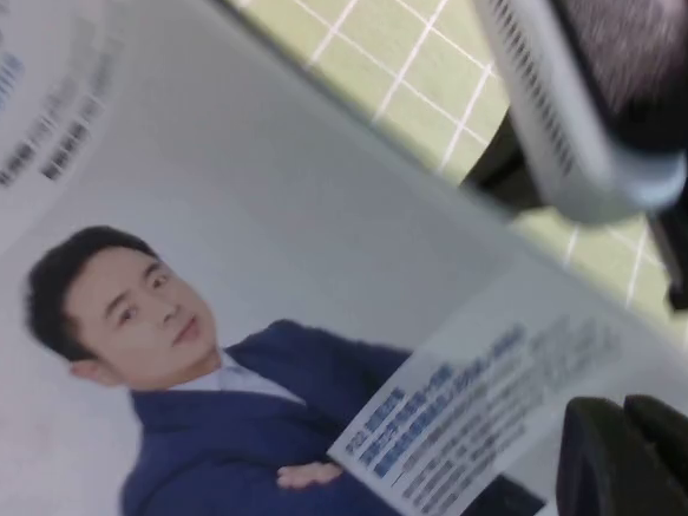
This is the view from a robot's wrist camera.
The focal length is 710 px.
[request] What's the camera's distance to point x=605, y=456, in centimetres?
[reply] Depth: 9.0 cm.
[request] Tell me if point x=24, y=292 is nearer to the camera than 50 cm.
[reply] Yes.
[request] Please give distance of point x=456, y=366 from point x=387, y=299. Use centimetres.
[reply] Best guess: 4.5 cm.
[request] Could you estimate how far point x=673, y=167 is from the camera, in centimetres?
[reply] That's 16.0 cm.
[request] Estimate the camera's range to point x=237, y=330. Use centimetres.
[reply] I'd estimate 29.9 cm.
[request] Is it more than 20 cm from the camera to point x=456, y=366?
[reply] Yes.
